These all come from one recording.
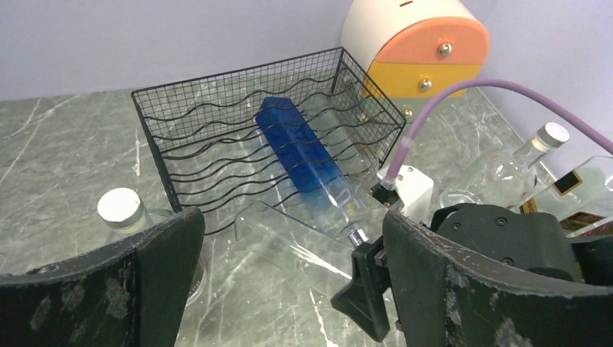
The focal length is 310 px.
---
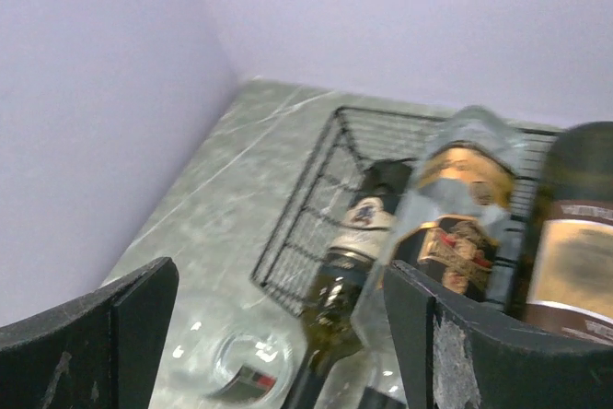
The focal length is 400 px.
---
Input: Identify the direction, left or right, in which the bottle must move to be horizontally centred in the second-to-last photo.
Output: left
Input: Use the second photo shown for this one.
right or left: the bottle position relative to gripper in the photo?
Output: right
